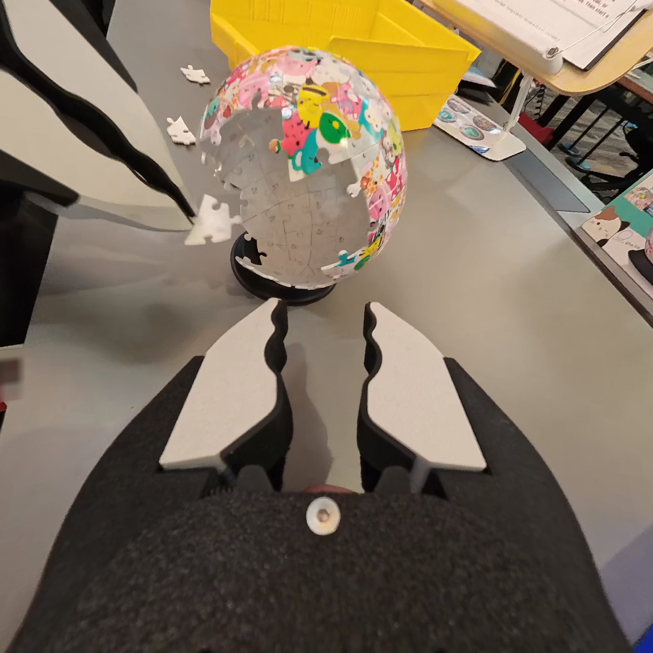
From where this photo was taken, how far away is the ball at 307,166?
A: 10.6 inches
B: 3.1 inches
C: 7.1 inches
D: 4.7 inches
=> D
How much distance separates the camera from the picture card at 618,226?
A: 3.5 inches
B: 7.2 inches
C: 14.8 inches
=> C
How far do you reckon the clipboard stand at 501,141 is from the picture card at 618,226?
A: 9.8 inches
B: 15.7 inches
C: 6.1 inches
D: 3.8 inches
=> A
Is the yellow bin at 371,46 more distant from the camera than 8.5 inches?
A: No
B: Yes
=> B
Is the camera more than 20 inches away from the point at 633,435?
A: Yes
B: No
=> B
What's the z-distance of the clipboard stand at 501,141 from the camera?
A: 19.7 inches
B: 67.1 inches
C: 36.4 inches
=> A
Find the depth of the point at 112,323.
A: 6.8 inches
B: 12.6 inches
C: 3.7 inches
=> A
